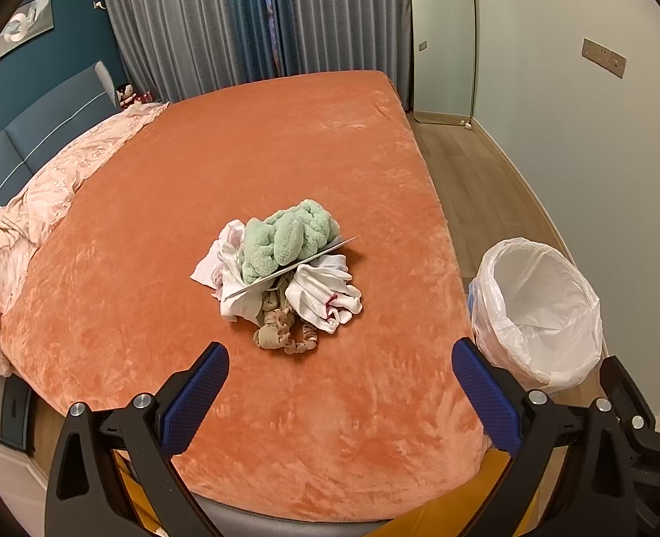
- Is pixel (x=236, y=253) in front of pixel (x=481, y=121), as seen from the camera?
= Yes.
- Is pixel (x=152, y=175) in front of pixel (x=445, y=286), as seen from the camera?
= No.
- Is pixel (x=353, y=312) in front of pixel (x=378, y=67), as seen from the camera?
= Yes.
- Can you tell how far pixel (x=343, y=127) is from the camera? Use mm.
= 750
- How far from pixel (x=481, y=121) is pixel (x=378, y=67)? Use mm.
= 859
